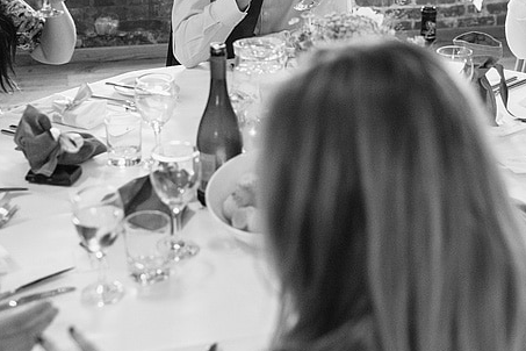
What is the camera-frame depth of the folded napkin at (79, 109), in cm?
210.0
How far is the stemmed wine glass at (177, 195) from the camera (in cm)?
149.5
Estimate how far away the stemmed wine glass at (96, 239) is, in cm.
135.0
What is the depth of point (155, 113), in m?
1.837
